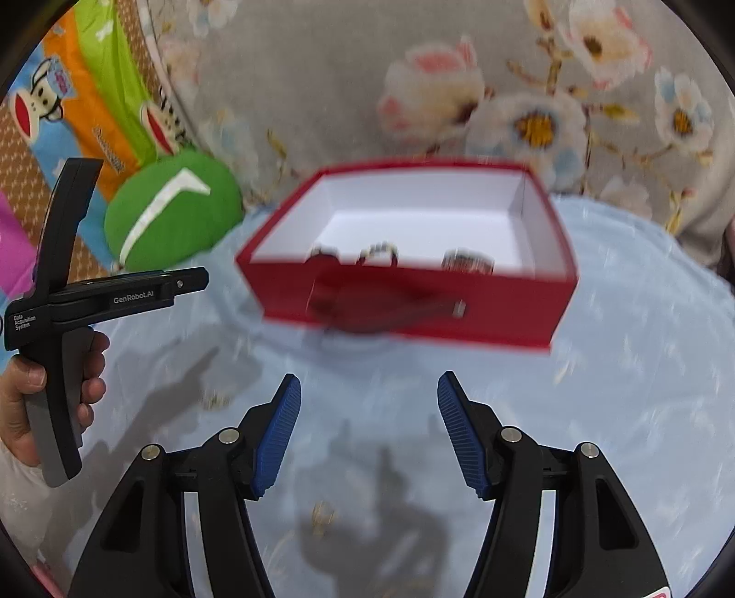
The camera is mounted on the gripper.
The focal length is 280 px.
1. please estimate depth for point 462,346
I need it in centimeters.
about 26.0 centimeters
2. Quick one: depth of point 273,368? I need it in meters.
about 0.268 meters
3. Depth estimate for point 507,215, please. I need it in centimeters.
about 38.6 centimeters
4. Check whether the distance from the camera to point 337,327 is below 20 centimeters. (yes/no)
no
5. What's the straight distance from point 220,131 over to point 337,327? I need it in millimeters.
about 561 millimeters
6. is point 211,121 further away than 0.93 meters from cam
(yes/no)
no
